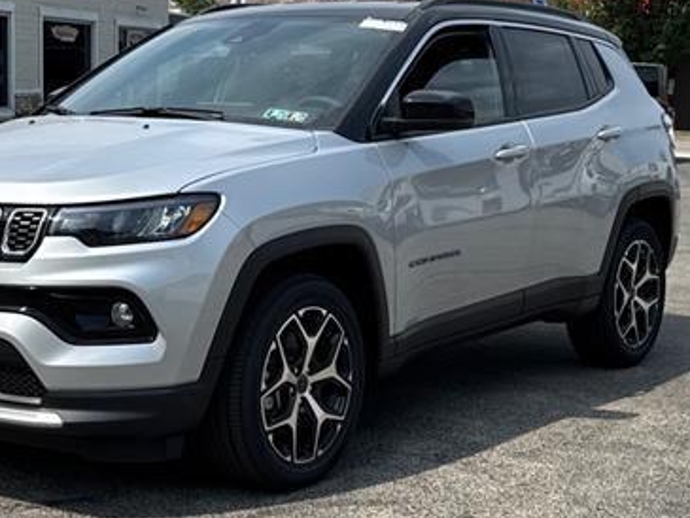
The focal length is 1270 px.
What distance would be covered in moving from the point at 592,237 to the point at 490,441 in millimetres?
1510

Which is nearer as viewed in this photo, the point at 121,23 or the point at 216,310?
the point at 216,310

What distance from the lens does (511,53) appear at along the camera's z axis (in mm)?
6103

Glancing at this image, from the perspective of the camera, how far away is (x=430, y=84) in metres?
5.46

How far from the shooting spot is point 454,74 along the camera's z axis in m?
5.65

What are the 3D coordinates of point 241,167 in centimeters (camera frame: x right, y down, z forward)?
(-36, -31, 432)

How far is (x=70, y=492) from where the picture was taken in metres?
4.54

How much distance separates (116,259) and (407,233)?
4.75 ft

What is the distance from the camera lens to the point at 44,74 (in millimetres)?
23190

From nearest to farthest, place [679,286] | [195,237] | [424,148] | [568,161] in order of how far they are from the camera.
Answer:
[195,237] < [424,148] < [568,161] < [679,286]

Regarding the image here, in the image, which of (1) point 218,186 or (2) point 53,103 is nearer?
(1) point 218,186

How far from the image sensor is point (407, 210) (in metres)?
5.02

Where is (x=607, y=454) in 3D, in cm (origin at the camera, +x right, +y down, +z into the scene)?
(107, 80, 523)

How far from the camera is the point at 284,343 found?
4.50 metres

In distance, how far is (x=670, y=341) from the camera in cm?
786

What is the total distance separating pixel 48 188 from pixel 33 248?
7.9 inches

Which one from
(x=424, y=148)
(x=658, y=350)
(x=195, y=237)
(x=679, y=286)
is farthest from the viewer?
(x=679, y=286)

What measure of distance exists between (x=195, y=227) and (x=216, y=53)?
1684 mm

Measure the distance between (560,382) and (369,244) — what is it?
2126mm

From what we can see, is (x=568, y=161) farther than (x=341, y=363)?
Yes

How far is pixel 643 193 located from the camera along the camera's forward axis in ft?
22.6

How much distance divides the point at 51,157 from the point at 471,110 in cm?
172

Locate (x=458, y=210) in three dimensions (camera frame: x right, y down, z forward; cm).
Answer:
(47, -20, 534)
